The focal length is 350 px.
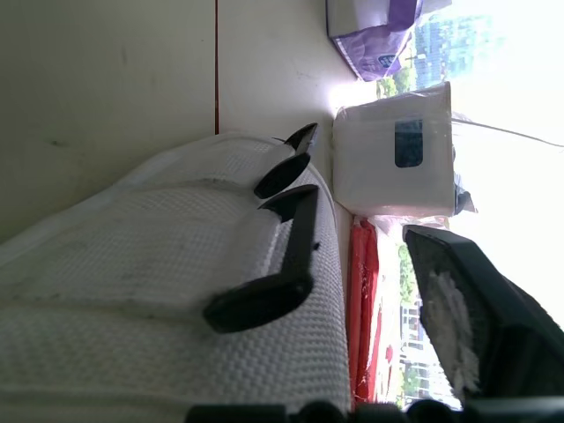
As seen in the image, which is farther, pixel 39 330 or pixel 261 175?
pixel 261 175

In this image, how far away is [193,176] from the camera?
0.408ft

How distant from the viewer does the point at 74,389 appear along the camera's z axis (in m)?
0.067

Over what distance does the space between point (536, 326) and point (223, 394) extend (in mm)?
61

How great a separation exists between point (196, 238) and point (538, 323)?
7.8 cm

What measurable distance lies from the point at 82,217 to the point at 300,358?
7.2cm

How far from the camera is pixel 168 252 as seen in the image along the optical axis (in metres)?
0.088

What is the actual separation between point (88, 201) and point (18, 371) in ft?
0.160

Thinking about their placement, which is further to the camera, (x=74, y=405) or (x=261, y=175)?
(x=261, y=175)

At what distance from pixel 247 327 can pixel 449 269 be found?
0.045m

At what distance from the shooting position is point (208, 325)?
0.244 ft

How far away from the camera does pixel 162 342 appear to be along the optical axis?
73 mm

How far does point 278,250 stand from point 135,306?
3.5 cm

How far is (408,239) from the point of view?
9.8 cm

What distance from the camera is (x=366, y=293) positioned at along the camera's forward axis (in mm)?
375

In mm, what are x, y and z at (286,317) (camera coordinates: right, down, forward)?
(1, 24, 81)

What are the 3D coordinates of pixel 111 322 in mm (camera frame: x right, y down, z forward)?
(-37, 23, 73)

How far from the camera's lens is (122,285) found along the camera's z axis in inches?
3.10

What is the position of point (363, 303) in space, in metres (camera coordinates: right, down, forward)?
(0.088, 0.095, 0.375)

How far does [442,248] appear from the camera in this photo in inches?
3.03
